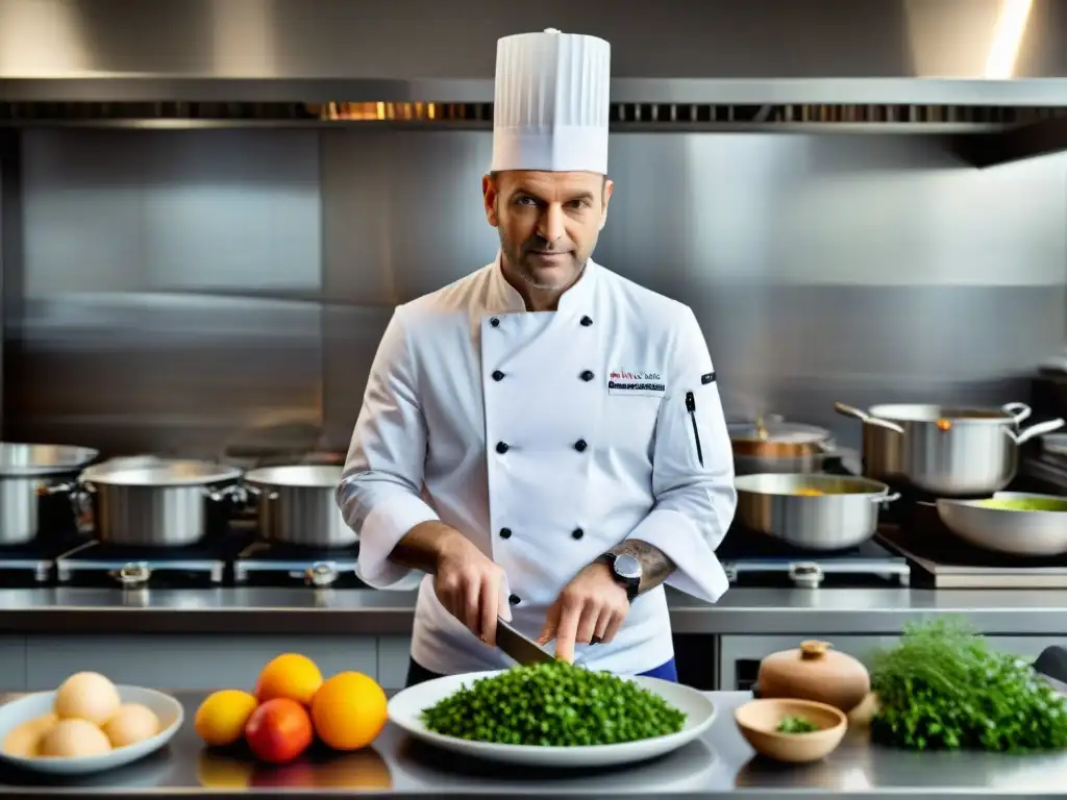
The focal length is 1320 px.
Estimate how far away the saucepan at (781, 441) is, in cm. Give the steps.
Opposite edges: (731, 445), (833, 442)
Actual size ≈ 25.1 cm
Size in pixels = sqrt((833 - 731)^2 + (445 - 442)^2) = 102 px
Distance from the camera = focal length * actual size / size in pixels = 1320 * 25.1 / 102 = 324.8 cm
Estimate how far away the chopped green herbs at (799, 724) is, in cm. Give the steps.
Opposite edges: (776, 726), (817, 729)
Actual size ≈ 4.8 cm
Size in pixels = sqrt((817 - 776)^2 + (729 - 726)^2) = 41 px
Distance from the camera = focal length * actual size / size in pixels = 1320 * 4.8 / 41 = 154.5 cm
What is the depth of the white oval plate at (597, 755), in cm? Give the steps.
Opposite edges: (387, 710), (712, 725)
Actual size ≈ 36.0 cm
Size in pixels = sqrt((712 - 387)^2 + (725 - 710)^2) = 325 px
Distance from the camera = focal length * actual size / size in pixels = 1320 * 36.0 / 325 = 146.2 cm
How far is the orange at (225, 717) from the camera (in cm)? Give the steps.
Opposite edges: (197, 708), (256, 707)
Actual size ≈ 6.9 cm
Size in pixels = sqrt((256 - 197)^2 + (708 - 707)^2) = 59 px
Distance from the camera = focal length * actual size / size in pixels = 1320 * 6.9 / 59 = 154.4 cm
